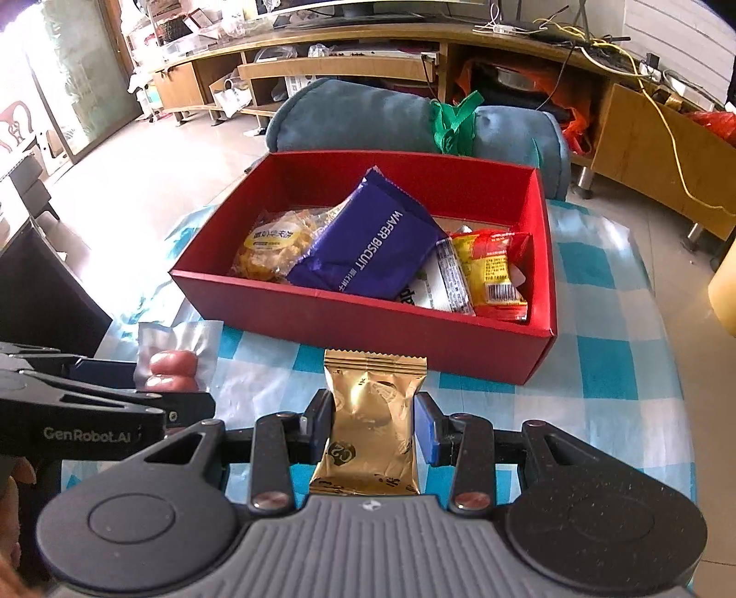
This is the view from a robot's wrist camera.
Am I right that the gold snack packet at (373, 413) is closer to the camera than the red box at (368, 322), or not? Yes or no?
yes
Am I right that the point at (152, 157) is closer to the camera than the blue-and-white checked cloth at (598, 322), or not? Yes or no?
no
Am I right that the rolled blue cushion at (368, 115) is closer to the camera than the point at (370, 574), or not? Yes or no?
no
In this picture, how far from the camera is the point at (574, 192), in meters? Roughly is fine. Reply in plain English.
From the viewpoint of this photo, the point at (574, 192) is 0.77 meters away.
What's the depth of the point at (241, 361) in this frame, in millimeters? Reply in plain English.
The estimated depth of the point at (241, 361) from the camera is 264 millimeters.
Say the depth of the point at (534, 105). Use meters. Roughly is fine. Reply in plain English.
Seen from the camera, the point at (534, 105) lies at a depth of 0.64 meters.
